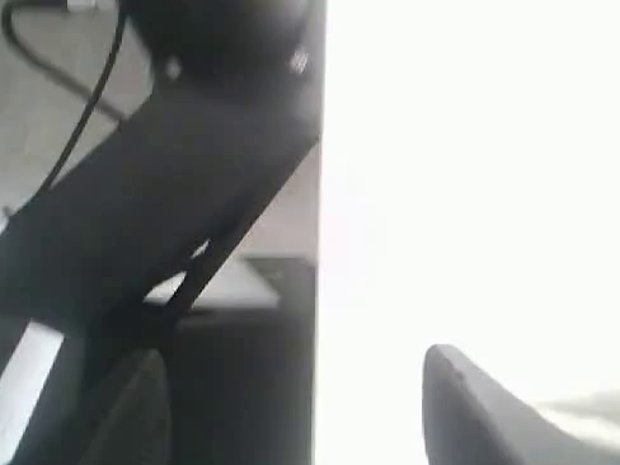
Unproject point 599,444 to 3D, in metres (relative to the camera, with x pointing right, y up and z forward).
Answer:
(0.140, -0.103, 0.314)

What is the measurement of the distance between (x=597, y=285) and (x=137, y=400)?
0.969ft

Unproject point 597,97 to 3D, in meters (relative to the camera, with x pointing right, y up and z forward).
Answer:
(0.159, 0.075, 0.356)

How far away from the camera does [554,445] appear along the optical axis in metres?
0.083

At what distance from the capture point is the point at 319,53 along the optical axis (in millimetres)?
374

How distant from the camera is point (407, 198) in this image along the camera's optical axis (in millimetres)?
352

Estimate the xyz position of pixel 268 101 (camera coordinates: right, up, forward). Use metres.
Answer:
(-0.025, 0.079, 0.374)

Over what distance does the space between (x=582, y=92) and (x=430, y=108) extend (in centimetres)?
8.3

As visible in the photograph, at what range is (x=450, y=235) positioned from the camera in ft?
1.134

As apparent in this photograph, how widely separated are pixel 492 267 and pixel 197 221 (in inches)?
6.63

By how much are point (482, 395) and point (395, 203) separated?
0.859 feet

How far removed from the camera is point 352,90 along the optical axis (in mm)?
368

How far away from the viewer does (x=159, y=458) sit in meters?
0.093

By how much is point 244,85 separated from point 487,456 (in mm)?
325

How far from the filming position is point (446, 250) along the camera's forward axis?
344 millimetres

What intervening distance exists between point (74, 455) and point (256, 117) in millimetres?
311

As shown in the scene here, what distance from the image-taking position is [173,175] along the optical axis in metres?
0.373

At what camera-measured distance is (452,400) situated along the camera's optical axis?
96 millimetres
